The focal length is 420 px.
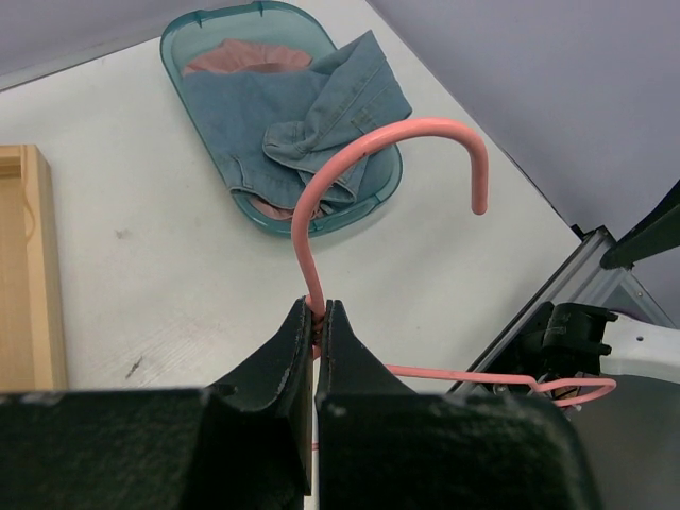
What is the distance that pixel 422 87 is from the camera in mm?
785

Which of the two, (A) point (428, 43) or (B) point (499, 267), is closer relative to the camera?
(B) point (499, 267)

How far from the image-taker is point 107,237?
533 millimetres

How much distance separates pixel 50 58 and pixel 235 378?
717 millimetres

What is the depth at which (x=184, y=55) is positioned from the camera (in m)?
0.580

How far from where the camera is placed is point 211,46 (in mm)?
612

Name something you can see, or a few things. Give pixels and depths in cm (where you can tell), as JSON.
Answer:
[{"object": "teal basket", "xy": [175, 49], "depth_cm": 56.9}, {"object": "pink hanger", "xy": [421, 126]}, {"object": "tabletop", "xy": [138, 266], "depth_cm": 53.1}]

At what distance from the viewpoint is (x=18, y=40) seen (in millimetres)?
556

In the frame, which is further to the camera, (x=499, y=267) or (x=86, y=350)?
(x=499, y=267)

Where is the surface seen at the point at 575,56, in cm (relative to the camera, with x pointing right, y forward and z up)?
(37.2, 64.7, 31.8)

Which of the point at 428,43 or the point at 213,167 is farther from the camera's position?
the point at 428,43

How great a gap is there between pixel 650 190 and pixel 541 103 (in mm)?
230

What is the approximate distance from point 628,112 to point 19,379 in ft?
2.925

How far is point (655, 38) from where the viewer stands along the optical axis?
0.564m

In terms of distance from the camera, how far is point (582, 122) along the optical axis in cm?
69.6

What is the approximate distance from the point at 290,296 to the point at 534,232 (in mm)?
458

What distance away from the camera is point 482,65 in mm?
769

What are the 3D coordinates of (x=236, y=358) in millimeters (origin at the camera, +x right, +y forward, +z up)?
(-128, 527, -125)
